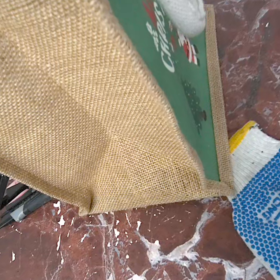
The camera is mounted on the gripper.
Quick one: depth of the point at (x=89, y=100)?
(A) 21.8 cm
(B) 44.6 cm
A
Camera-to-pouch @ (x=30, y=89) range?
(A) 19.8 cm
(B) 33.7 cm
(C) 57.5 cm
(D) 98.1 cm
A
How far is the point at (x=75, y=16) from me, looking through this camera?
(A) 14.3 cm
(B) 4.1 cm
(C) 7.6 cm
A
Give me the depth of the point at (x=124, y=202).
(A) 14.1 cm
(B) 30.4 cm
B
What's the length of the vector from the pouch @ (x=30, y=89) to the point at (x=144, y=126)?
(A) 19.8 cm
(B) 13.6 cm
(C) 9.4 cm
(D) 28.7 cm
C
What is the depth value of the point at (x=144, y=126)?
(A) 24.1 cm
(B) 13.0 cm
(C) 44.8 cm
A
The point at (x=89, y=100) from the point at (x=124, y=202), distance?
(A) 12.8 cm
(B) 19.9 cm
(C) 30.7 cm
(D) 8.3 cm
A
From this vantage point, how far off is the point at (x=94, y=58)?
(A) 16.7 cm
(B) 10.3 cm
A
